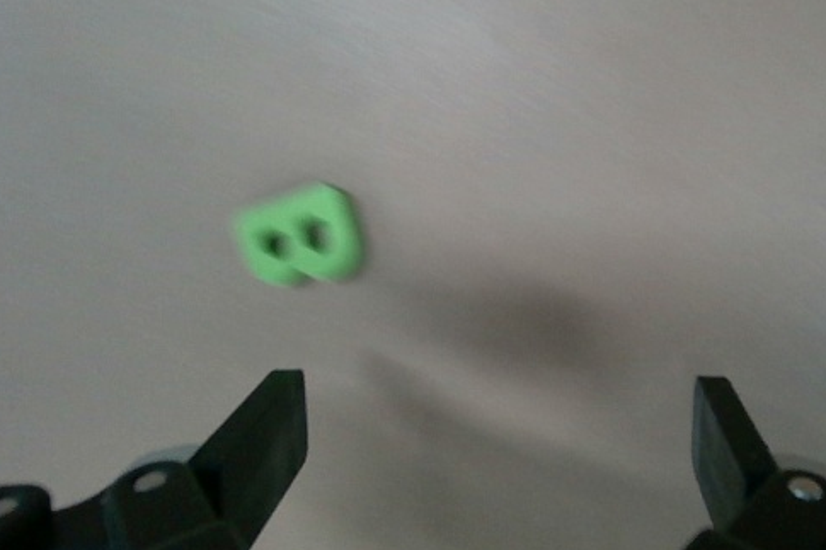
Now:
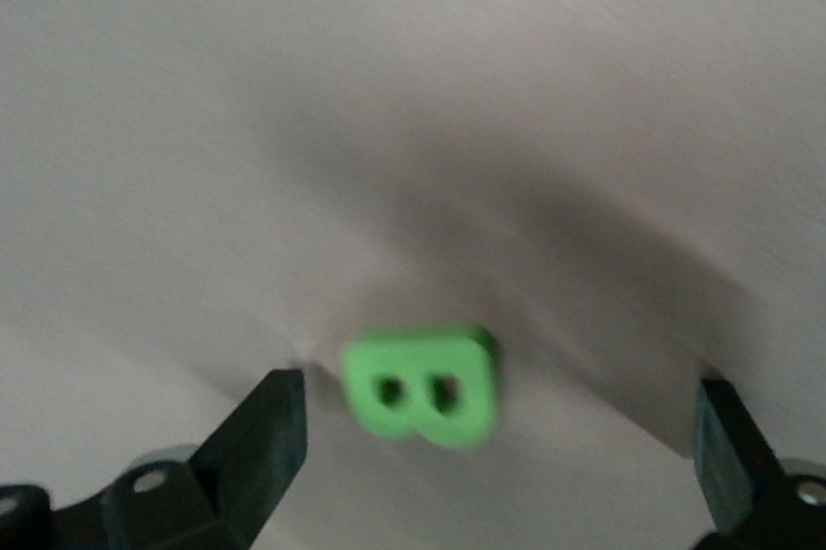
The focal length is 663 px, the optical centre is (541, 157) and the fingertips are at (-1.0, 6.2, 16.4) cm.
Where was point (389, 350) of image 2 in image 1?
[264, 209]
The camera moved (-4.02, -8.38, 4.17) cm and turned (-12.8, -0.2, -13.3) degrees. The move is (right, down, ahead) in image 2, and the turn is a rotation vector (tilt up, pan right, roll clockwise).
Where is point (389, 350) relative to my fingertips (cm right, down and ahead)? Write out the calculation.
Same point in image 1: (264, 209)
Lens distortion: small
Corrected for the turn = (264, 209) rotated by (12.8, 0.2, 13.3) degrees = (274, -5)
Shift in y = -5 - 350 = -355 px
Pixels from centre = -5 - 157 = -162 px
Depth = (focal length · move down - pixels from centre · move ahead) / shift = (663 · (-8.38) - (-162) · 4.17) / (-355) = (-5555.94 - (-675.54)) / (-355) = -4880.4 / (-355) = 13.7 cm
Right of the camera = (x - centre x) · depth / focal length = (389 - 541) · 13.7 / 663 = -3.1 cm
Down from the camera = (y - centre y) · depth / focal length = (350 - 157) · 13.7 / 663 = 4.0 cm
Offset = (right, down, depth) - fingertips = (-3.1, 4.0, 13.7) - (-1.0, 6.2, 16.4) = (-2.1, -2.2, -2.7) cm
Between the fingers? no
